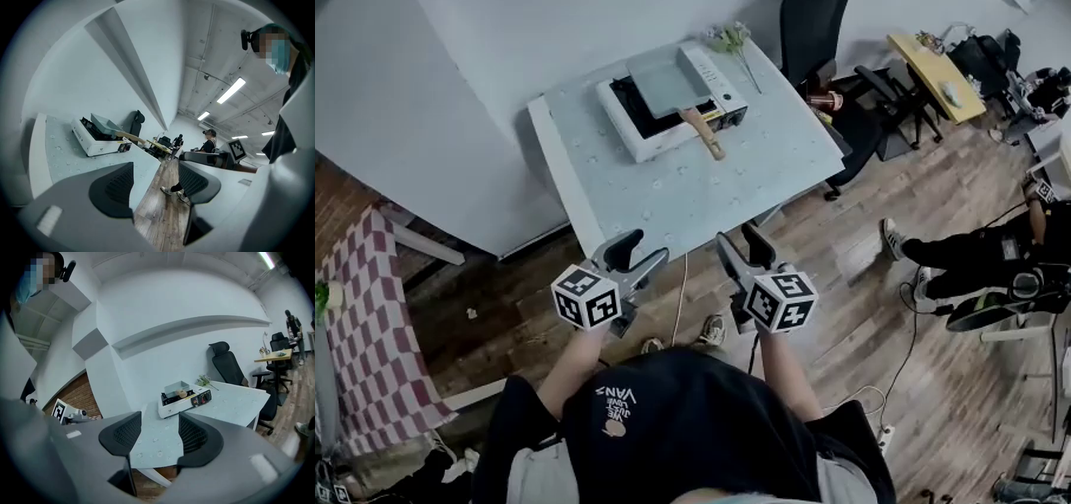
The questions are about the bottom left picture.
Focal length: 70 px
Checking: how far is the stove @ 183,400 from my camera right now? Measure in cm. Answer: It's roughly 39.9 centimeters from the lens.
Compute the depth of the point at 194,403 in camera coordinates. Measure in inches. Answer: That's 15.2 inches.
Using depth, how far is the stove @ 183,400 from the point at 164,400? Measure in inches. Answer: I'd say 4.7 inches.
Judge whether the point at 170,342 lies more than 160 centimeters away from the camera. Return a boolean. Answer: False
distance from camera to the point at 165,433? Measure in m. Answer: About 0.294 meters from the camera.
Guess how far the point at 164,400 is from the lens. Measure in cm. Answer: 45.1 centimeters.
